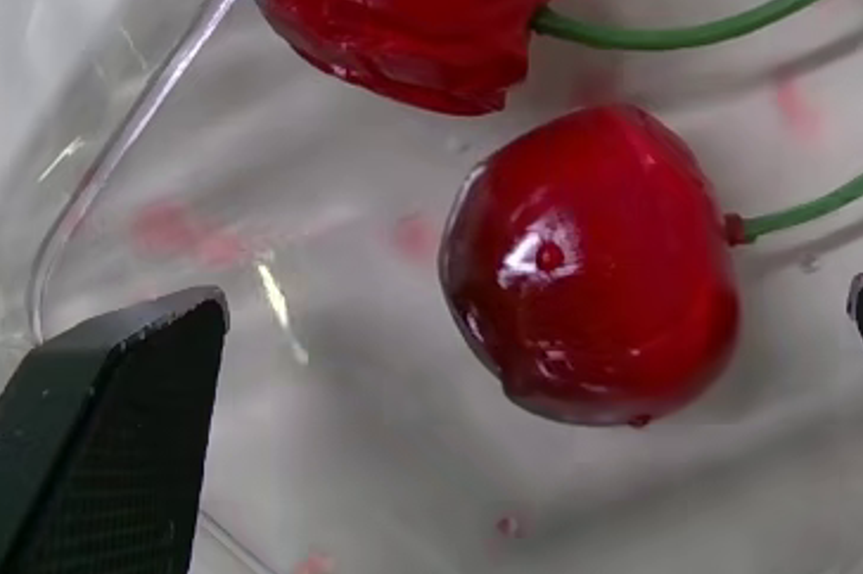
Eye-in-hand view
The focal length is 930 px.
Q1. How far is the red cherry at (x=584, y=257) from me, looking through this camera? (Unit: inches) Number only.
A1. 3.7

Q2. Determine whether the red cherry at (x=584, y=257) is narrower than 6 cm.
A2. Yes

